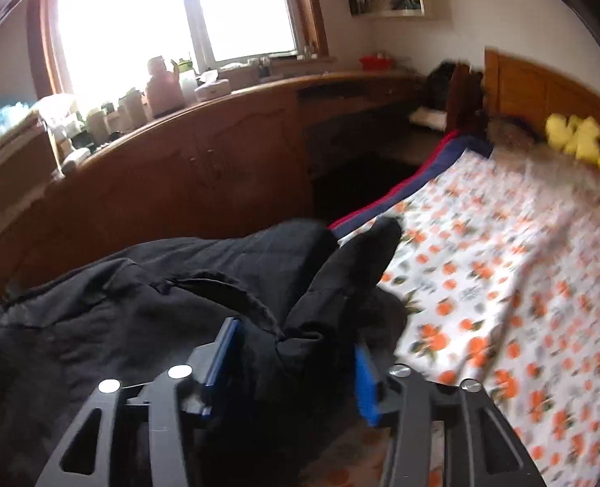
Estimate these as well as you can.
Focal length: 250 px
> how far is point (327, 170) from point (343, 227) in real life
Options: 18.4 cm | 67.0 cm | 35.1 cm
67.0 cm
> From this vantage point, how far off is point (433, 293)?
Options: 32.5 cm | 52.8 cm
32.5 cm
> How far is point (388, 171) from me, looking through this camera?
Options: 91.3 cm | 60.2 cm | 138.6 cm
91.3 cm
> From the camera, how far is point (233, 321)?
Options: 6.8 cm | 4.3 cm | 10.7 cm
10.7 cm
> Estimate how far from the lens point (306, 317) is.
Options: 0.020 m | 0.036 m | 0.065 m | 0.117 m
0.117 m
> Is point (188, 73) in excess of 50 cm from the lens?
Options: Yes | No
Yes
